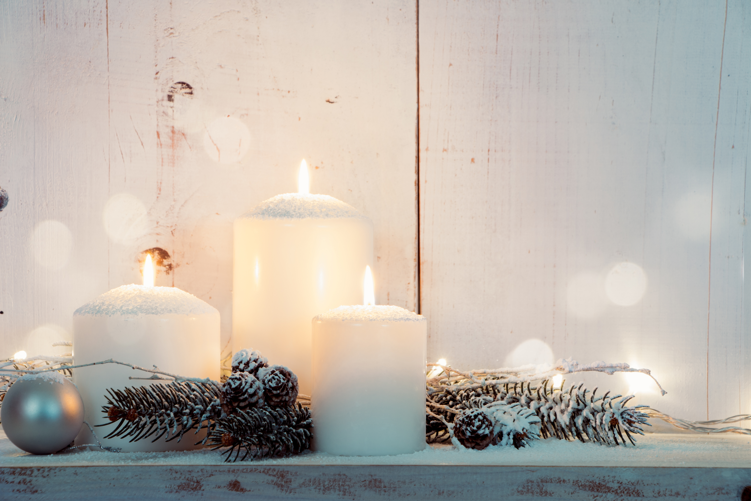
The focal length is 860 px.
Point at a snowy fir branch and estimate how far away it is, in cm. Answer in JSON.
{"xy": [537, 403], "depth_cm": 47.1}
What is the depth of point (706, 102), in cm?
57.1
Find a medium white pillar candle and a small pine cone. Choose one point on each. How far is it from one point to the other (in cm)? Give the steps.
Medium white pillar candle: at (295, 272), depth ≈ 48.7 cm
Small pine cone: at (474, 429), depth ≈ 43.9 cm
Offset in the image plane ≈ 12.3 cm
Depth offset = 48.7 - 43.9 = 4.8 cm
Distance = √(offset in the image plane² + depth offset²) = √(12.3² + 4.8²) = 13.2 cm
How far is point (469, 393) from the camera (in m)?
0.486
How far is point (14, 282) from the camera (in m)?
0.556
